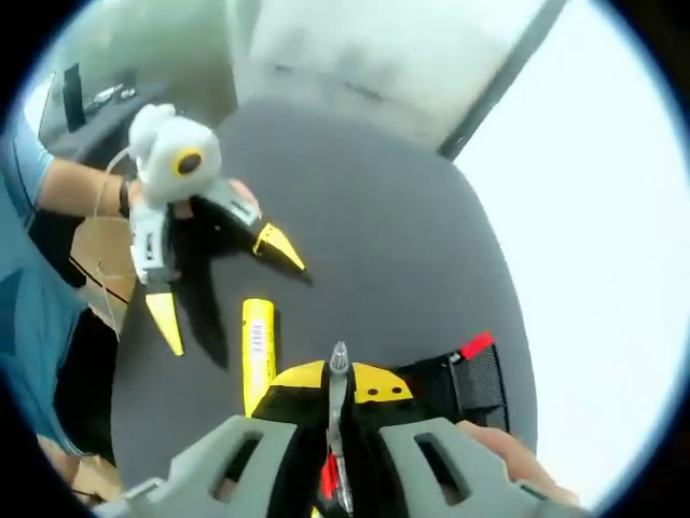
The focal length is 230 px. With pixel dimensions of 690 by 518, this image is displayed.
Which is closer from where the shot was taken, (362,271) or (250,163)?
(362,271)

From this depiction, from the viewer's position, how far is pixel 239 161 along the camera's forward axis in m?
0.313

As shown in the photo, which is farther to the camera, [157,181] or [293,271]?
[293,271]

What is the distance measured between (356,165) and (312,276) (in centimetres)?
25.9

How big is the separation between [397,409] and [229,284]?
0.678 ft

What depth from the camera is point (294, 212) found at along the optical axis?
298 millimetres

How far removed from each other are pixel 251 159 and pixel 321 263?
0.213 m

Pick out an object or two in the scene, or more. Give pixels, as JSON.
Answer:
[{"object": "grey pen", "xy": [336, 406]}]

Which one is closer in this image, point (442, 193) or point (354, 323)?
point (354, 323)

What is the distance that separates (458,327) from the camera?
29.8 cm

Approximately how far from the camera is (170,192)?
144 mm

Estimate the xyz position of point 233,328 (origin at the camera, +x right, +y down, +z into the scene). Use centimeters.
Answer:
(-10.6, 6.8, 19.5)

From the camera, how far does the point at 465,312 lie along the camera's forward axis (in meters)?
0.319

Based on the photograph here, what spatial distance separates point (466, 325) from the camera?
0.305 metres

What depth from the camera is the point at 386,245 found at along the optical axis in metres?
0.328

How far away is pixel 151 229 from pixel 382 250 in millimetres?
280

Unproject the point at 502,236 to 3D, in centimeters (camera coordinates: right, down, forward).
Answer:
(41.0, -5.4, 48.2)

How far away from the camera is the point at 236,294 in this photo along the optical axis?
21.4 cm
